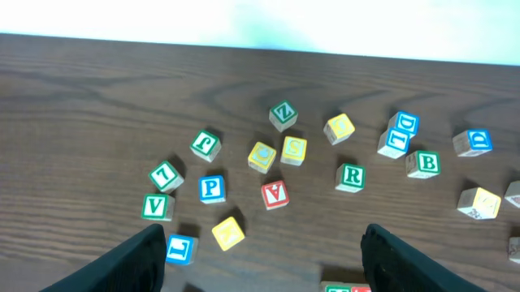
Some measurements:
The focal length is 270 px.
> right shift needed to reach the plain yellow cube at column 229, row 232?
no
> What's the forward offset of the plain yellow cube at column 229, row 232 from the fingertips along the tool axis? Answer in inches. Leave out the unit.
6.7
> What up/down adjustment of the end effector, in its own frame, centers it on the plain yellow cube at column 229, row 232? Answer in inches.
down: 6.4
